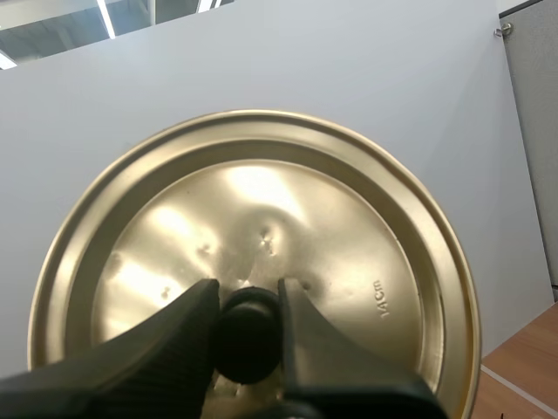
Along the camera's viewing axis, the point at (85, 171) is 41.8 cm out.
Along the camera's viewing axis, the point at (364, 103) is 54.8 cm out.
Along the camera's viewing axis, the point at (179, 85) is 44.6 cm out.
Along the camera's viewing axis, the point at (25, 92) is 38.8 cm out.
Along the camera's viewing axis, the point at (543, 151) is 67.2 cm out.
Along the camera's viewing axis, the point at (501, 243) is 70.2 cm out.
